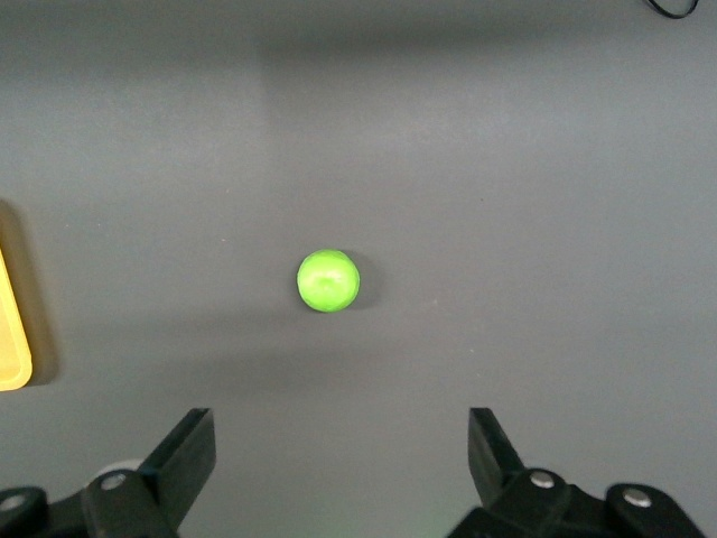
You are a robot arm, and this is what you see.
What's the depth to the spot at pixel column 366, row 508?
The depth is 65.4 centimeters.
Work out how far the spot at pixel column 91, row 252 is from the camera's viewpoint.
The depth is 57.9 centimeters.
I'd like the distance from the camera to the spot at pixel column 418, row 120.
53.9 centimeters.
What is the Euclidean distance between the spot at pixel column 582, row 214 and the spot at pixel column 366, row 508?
Straight line: 52.3 centimeters.
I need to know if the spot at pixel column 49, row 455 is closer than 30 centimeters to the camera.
No.
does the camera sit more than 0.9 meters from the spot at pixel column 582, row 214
No.
